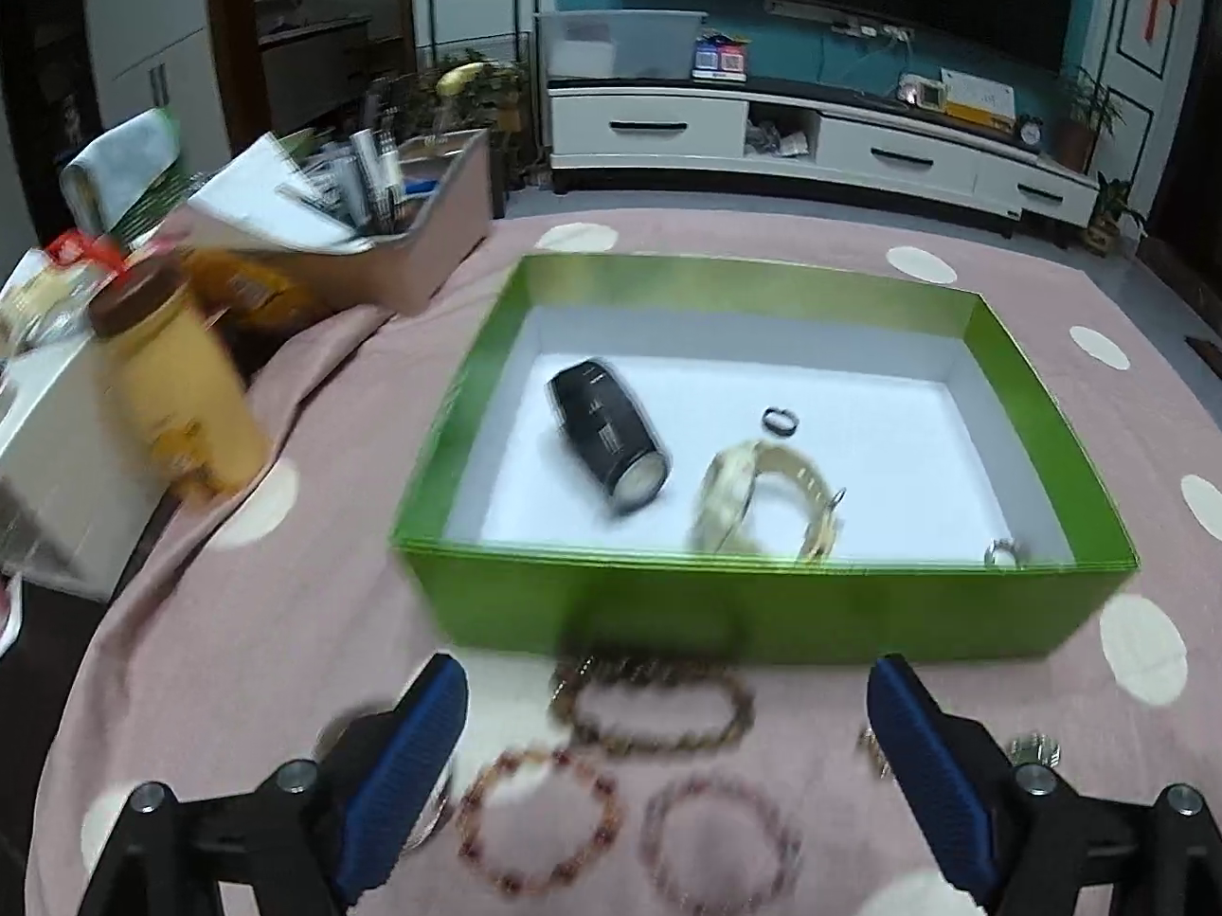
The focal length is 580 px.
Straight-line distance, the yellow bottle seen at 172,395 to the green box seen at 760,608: 299 millimetres.
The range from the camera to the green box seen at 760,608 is 188 millimetres.
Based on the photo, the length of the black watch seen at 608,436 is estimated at 73 millimetres.
